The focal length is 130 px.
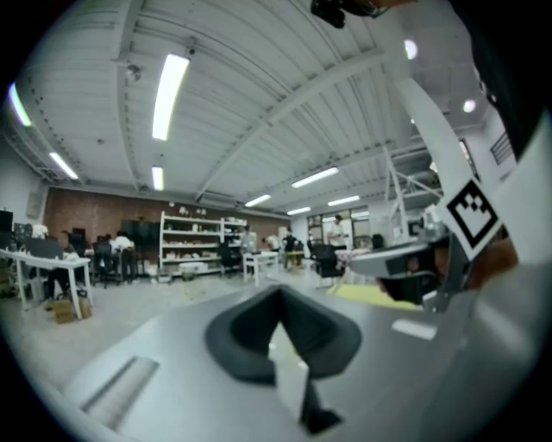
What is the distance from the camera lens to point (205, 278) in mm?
3391

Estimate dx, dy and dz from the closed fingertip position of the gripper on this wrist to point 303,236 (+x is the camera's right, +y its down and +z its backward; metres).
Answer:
(1.318, 0.674, -6.285)

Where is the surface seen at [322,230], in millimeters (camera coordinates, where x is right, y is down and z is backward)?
(2099, 432, -5803)

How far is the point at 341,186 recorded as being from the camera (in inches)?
166.64

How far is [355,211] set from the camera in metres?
5.364

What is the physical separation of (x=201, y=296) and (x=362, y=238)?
6135 millimetres

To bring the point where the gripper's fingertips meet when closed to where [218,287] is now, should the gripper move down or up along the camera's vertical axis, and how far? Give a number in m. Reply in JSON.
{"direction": "down", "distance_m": 1.506}

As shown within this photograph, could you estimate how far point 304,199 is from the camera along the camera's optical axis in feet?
18.107

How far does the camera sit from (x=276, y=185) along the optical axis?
4027 mm

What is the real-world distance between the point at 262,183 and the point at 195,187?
2161 millimetres

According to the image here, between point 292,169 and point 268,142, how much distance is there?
1.145m

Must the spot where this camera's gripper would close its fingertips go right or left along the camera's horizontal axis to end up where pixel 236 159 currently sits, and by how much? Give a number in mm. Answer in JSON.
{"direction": "left", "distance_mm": 874}

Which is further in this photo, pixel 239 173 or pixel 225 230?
pixel 225 230

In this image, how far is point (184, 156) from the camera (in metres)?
2.190

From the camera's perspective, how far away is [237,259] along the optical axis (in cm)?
412.3

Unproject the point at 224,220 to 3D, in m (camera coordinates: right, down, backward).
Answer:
(-1.911, -0.038, -4.586)

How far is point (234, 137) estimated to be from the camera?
1.961m

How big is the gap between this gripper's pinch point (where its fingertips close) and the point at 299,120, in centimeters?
228.0

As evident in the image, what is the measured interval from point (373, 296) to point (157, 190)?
540.0cm

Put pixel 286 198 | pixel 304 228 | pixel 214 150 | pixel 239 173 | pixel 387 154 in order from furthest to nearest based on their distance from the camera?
pixel 304 228 → pixel 286 198 → pixel 239 173 → pixel 214 150 → pixel 387 154

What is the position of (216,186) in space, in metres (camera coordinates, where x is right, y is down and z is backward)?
(-1.886, -1.109, -3.759)

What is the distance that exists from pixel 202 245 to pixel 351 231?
19.450 ft

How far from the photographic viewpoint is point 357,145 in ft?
7.080

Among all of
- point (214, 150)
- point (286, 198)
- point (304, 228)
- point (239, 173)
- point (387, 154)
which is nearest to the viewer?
point (387, 154)

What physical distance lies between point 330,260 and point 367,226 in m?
3.857

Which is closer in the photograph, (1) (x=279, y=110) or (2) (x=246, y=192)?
(1) (x=279, y=110)

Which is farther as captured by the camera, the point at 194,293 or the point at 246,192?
the point at 246,192
